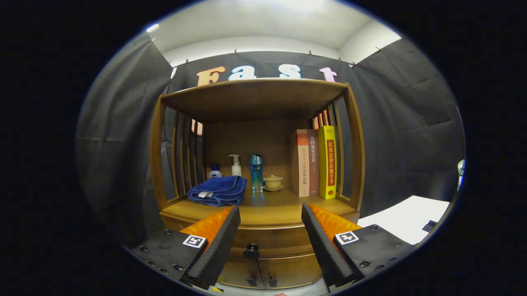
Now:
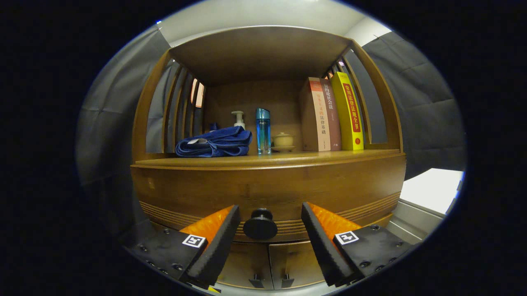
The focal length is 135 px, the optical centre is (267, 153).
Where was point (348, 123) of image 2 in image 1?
[325, 177]
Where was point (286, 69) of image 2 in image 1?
[278, 113]
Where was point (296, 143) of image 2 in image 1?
[284, 182]
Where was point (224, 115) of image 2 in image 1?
[222, 154]
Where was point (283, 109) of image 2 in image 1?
[274, 151]
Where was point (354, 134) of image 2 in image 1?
[328, 187]
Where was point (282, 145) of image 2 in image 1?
[271, 188]
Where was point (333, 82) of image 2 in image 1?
[319, 135]
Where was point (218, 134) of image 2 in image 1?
[219, 187]
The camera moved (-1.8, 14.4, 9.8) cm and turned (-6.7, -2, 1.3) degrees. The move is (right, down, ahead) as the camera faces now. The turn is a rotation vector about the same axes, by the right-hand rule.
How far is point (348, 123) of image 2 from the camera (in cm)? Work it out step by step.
Same point in image 1: (325, 177)
Lens distortion: too large to triangulate
Depth ≈ 34.6 cm
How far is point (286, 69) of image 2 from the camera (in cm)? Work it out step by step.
Same point in image 1: (278, 113)
Lens distortion: too large to triangulate
Depth ≈ 50.0 cm
